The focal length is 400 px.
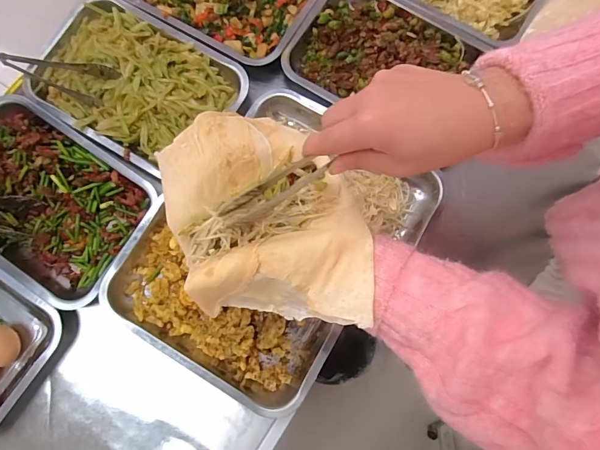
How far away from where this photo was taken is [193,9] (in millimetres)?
614

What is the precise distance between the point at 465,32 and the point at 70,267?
2.244ft

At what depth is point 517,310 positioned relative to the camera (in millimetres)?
341

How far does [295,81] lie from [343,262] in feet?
1.116

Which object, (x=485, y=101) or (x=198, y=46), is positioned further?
(x=198, y=46)

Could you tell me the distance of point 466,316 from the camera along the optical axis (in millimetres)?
339

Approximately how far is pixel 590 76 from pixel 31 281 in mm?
628

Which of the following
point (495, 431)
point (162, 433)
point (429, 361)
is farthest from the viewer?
point (162, 433)

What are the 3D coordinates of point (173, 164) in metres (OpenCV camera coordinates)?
(-0.122, -0.058, 0.383)

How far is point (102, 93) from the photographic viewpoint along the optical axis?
58.8cm

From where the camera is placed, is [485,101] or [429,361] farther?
[429,361]

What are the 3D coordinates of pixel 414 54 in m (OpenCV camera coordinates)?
(0.169, -0.253, 0.605)

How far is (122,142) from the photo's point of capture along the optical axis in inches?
22.42

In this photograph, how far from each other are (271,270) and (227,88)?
360mm

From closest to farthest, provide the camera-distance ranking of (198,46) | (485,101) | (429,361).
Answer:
(485,101)
(429,361)
(198,46)

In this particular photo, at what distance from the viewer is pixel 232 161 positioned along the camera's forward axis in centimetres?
37.7

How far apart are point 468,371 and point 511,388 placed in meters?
0.039

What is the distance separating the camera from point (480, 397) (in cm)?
33.4

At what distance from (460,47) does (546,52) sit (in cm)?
39.4

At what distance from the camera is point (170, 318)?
53.5 centimetres

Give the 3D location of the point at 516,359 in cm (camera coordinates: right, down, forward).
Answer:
(16.9, 10.6, 32.3)

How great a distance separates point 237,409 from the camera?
53.5cm
